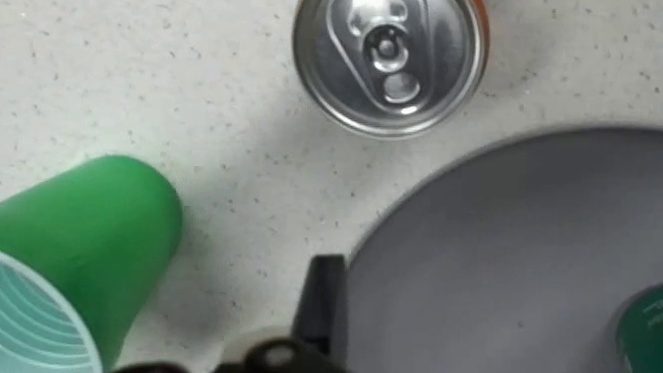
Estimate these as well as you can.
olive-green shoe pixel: Not visible.
the grey plate @ (518, 246) depth (from camera): 12.6 inches.
